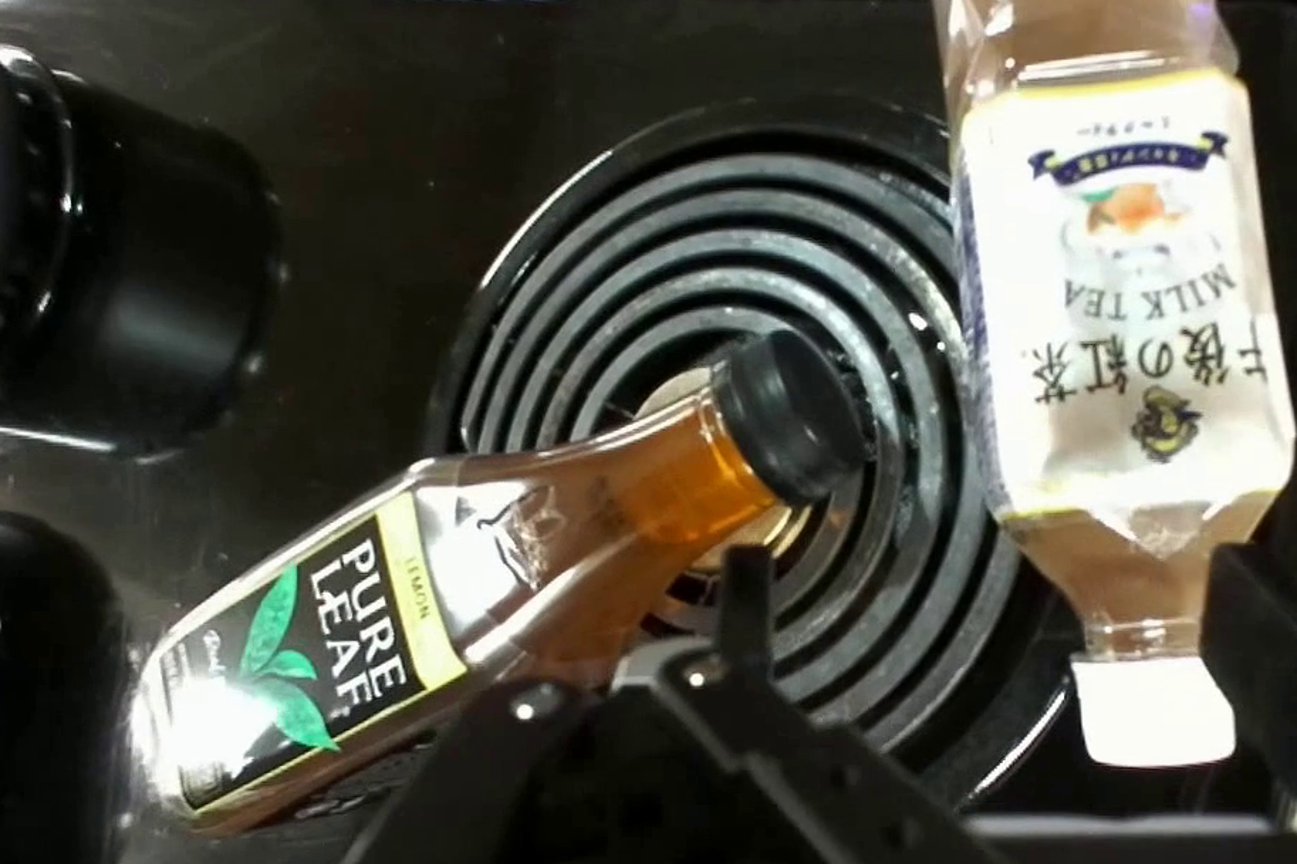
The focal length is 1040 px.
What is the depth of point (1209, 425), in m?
0.198
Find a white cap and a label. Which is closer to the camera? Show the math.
White cap: at (1157, 715), depth ≈ 21.0 cm
Label: at (317, 644), depth ≈ 26.5 cm
Comparison: 21.0 < 26.5
Closer: white cap
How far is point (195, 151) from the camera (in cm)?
40.5
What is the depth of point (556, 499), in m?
0.250
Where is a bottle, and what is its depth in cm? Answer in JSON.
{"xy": [487, 573], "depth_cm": 24.9}
